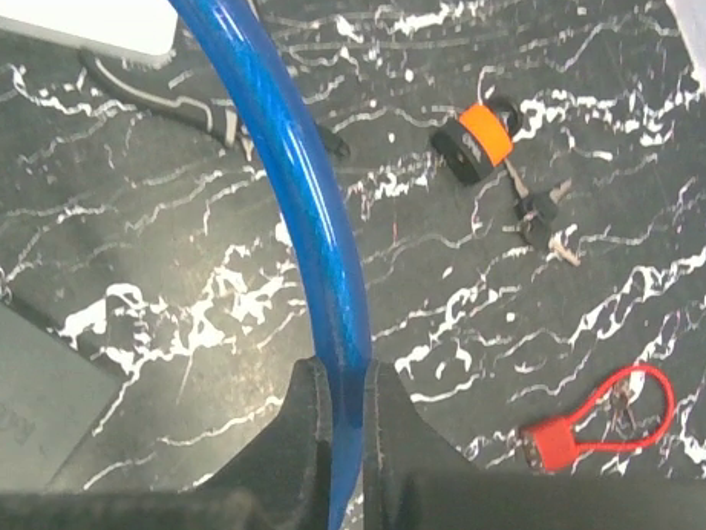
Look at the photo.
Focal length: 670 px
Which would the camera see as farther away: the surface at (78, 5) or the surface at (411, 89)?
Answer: The surface at (411, 89) sits farther back.
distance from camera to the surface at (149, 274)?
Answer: I'd say 41.2 cm.
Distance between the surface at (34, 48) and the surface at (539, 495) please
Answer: Around 44.6 cm.
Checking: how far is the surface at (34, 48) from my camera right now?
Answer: Roughly 40.5 cm from the viewpoint.
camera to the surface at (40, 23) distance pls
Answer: Estimated at 38.7 cm.
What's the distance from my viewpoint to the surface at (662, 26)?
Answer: Somewhere near 55.7 cm.
